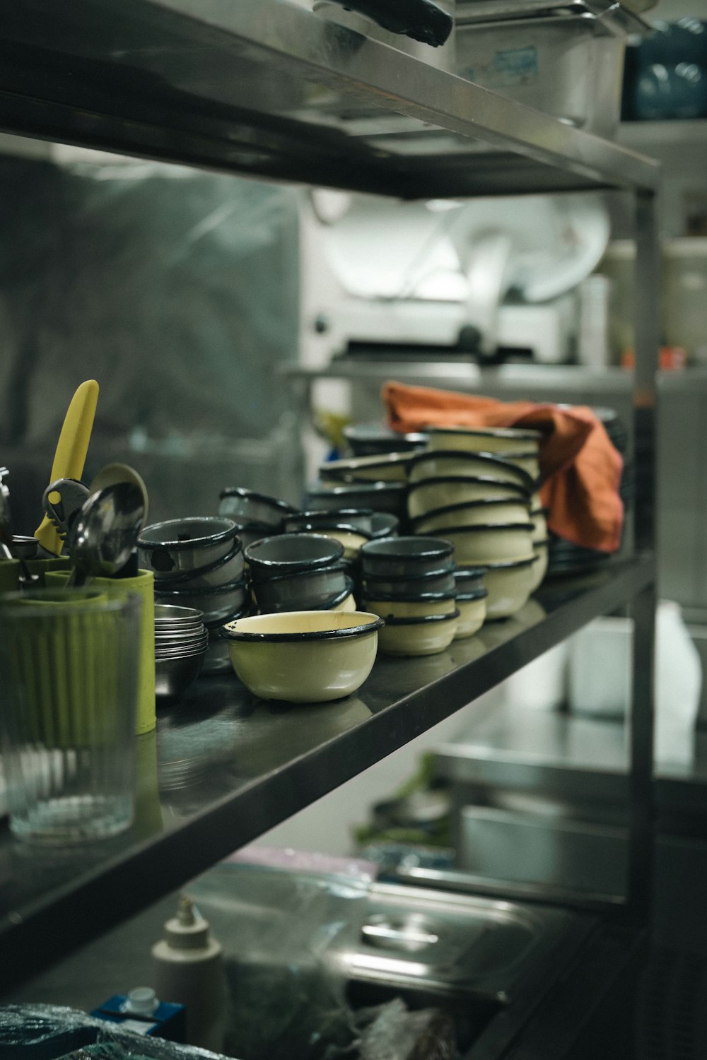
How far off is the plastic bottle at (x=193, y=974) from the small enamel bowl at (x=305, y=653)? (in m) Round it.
0.6
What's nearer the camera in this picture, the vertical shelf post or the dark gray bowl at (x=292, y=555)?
dark gray bowl
